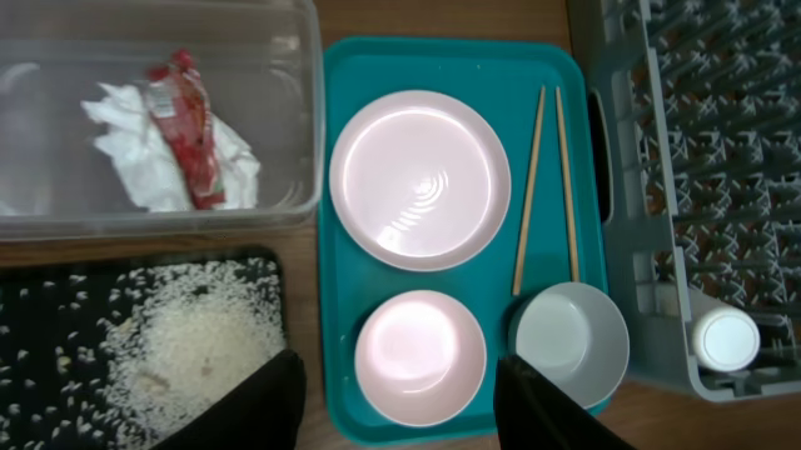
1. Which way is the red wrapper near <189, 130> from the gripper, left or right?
Left
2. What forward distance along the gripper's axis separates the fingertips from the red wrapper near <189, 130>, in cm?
~28.9 cm
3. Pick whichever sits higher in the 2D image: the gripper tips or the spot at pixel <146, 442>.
The gripper tips
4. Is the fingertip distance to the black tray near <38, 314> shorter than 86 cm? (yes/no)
Yes
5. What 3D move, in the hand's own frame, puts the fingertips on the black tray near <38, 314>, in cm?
Left by 32.3 cm, down by 15.6 cm, forward by 21.4 cm
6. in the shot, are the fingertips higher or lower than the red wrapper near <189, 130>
Lower
